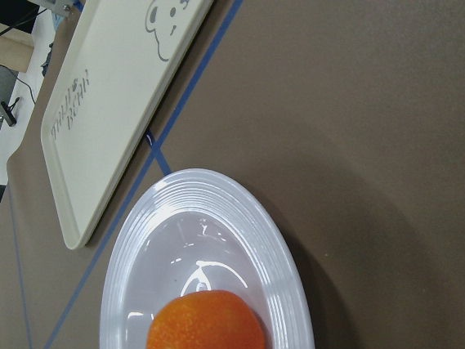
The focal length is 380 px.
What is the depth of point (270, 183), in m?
0.246
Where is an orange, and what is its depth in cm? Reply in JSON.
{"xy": [206, 339], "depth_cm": 19.0}
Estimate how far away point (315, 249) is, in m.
0.215
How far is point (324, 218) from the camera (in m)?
0.214
